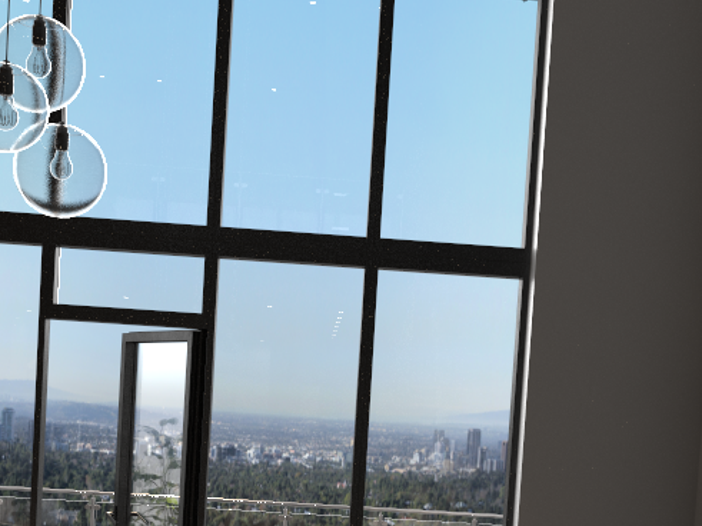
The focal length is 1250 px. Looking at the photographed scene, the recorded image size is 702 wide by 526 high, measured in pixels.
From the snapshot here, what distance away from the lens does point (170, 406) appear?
703cm

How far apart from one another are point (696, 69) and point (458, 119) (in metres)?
1.28

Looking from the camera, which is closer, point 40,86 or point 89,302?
point 40,86

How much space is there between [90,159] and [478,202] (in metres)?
3.93

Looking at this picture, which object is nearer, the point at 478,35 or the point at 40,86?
the point at 40,86

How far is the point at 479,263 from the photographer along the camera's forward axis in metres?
6.85

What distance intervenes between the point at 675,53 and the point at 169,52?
2.68m

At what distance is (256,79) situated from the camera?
23.1 ft

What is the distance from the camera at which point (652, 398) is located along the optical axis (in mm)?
6633

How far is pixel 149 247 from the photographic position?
6803mm

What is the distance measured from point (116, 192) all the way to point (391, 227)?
149 centimetres

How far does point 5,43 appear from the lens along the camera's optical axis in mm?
3040

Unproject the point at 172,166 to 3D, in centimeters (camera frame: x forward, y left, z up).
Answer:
(697, 96, 50)

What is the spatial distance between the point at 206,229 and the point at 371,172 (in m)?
0.93

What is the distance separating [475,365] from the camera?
6893mm

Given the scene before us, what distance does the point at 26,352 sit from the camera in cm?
682

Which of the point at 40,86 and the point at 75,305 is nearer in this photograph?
the point at 40,86

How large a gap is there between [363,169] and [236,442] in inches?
64.4

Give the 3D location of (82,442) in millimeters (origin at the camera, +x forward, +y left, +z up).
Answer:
(24036, 5185, -3437)

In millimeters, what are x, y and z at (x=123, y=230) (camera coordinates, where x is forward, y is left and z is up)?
(6811, 1204, 158)

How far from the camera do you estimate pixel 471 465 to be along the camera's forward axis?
6.82 metres
